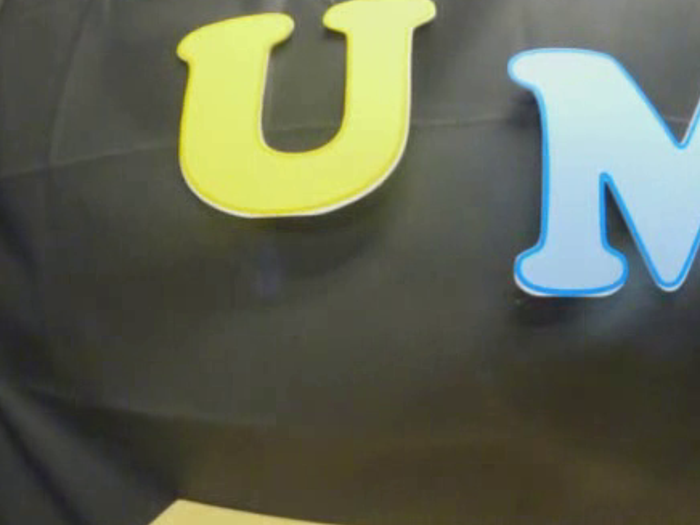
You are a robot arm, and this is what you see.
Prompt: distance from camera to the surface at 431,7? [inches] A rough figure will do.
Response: about 23 in

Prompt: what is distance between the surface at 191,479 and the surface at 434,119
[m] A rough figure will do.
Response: about 0.65 m

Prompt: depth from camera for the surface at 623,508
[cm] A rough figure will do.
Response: about 52 cm

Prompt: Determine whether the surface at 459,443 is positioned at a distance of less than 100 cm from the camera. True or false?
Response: true

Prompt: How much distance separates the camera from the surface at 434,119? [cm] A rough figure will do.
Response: about 59 cm

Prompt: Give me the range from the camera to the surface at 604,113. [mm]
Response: about 527 mm

